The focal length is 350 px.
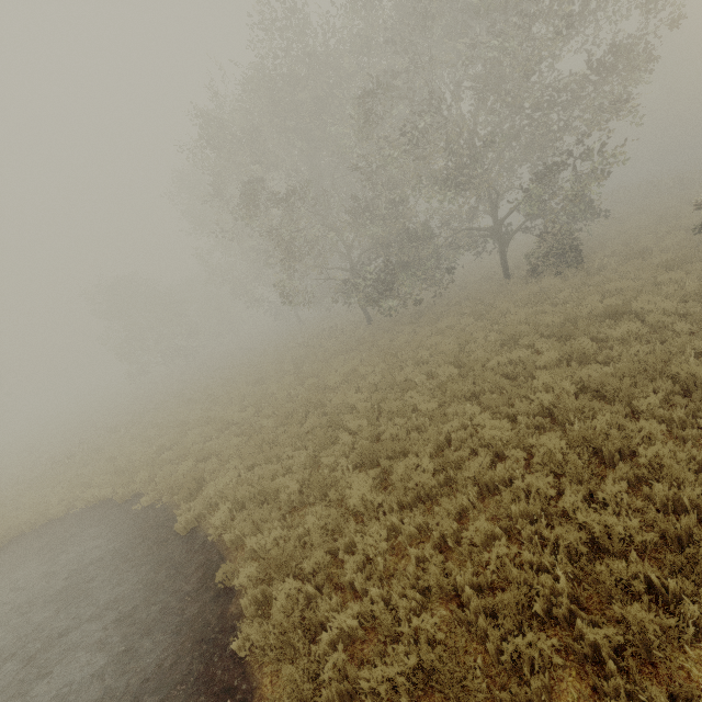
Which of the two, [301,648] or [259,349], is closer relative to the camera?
[301,648]

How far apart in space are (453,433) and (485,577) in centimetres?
326

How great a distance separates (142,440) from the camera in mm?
17531

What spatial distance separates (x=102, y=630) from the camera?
21.4ft

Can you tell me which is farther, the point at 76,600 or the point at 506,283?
the point at 506,283

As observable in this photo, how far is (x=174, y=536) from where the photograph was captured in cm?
855

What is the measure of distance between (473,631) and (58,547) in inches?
482

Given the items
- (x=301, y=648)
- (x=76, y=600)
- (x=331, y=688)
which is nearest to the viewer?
(x=331, y=688)

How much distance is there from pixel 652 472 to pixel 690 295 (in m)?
7.93

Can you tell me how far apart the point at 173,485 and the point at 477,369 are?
958cm

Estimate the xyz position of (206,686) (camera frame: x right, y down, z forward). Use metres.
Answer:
(-1.95, 4.52, 4.73)

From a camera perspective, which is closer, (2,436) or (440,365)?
(440,365)

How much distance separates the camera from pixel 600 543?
14.4ft

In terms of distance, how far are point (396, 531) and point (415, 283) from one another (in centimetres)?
1520

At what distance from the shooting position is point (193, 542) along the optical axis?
8.02m

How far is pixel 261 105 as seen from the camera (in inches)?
687

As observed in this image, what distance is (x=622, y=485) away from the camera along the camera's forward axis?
4.71 m

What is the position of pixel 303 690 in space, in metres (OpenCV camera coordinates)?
(-0.55, 3.89, 4.02)

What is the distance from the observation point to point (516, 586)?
4141 mm

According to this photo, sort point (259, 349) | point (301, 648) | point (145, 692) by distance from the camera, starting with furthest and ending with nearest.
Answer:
point (259, 349) → point (145, 692) → point (301, 648)

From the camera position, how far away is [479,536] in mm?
5023
